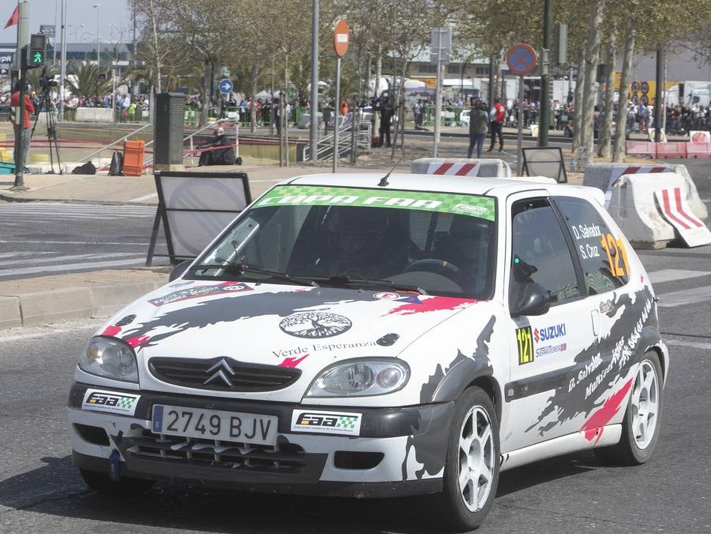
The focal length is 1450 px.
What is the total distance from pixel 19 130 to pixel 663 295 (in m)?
18.1

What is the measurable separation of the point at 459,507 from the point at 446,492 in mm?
110

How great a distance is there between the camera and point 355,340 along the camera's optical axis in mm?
5503

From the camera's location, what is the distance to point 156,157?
35.7 m

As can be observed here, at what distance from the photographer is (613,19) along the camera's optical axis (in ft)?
139

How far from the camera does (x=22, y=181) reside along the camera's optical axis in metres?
31.6

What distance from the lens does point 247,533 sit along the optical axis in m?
5.68

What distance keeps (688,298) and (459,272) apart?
8850mm

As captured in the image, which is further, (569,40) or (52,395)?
(569,40)

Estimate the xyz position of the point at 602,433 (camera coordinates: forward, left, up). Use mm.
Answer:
(7004, -1187, -801)

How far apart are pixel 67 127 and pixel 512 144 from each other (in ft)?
58.4

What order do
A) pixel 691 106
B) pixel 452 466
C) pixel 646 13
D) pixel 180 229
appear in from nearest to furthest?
pixel 452 466 < pixel 180 229 < pixel 646 13 < pixel 691 106

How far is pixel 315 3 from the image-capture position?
126 feet

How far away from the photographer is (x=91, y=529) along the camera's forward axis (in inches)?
223

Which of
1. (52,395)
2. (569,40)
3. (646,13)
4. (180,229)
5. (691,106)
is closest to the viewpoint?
(52,395)

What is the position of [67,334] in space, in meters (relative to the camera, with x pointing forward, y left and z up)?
(11.32, 2.25, -0.53)

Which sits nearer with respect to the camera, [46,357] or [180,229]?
[46,357]

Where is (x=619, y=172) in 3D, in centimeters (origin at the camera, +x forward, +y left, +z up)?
(2333, -421, 150)

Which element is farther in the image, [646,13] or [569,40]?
[569,40]

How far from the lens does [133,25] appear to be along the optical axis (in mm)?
72286

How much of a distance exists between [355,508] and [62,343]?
5182 mm

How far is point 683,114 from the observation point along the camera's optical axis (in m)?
72.0

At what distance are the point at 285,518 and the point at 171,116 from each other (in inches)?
1181
